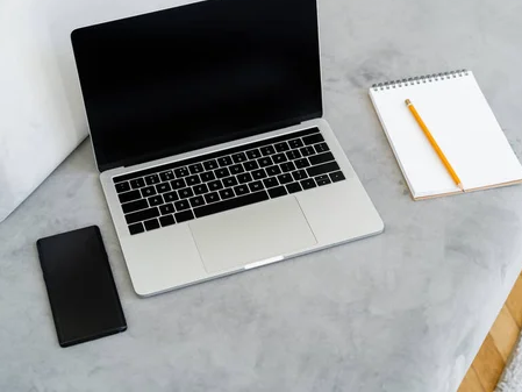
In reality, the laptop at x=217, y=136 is 0.9 ft wide.
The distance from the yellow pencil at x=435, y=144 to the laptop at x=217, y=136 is 0.9 ft.
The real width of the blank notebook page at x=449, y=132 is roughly 0.5 ft.
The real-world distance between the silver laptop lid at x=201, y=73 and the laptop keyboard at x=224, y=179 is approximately 0.4 ft.
